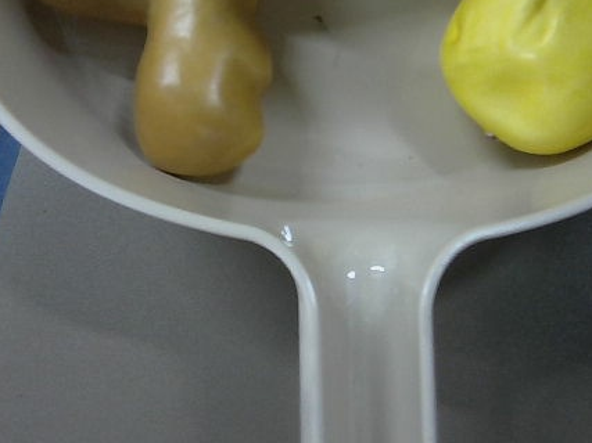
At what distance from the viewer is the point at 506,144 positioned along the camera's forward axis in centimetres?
19.9

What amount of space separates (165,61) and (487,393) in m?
0.14

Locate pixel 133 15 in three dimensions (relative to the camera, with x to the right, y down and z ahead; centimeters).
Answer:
(-4.8, -6.1, 18.9)

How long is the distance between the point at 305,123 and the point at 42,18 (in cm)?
8.7

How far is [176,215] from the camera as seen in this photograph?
6.22 inches

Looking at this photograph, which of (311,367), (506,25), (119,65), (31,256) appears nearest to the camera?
(311,367)

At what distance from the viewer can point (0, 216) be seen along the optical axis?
0.733 ft

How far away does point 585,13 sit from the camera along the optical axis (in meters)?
0.17

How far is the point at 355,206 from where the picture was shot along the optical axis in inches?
7.44

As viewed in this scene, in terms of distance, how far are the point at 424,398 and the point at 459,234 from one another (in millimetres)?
39

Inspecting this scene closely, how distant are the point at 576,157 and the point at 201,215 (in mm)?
109

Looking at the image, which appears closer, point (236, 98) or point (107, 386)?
point (236, 98)

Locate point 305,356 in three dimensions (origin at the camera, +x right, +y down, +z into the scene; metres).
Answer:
(0.002, 0.030, 0.146)

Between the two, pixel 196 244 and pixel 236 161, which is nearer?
pixel 236 161

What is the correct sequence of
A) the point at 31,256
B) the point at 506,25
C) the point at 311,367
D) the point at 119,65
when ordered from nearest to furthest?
the point at 311,367
the point at 506,25
the point at 119,65
the point at 31,256

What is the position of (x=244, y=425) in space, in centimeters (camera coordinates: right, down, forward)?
(-1.6, 6.4, 20.9)

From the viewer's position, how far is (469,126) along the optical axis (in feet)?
0.66

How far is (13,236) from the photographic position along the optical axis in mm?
222

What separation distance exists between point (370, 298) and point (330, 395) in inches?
0.91

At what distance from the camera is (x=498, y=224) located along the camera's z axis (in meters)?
0.15

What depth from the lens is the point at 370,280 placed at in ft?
0.49

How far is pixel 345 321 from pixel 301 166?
6.9 cm

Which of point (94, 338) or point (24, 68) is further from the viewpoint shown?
point (94, 338)
